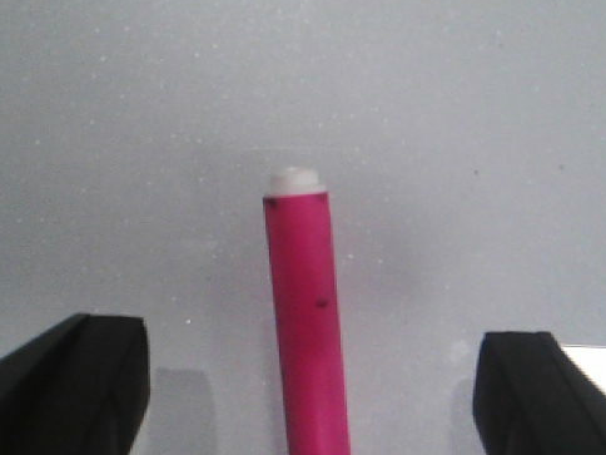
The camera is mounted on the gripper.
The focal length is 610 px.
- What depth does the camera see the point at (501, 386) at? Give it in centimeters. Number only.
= 9.5
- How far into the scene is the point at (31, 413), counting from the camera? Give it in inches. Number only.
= 3.2
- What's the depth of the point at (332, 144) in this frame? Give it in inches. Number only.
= 6.2
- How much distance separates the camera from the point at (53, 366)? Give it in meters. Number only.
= 0.091
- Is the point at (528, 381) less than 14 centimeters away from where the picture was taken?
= yes
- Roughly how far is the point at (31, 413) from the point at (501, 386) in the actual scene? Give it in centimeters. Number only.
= 6.8
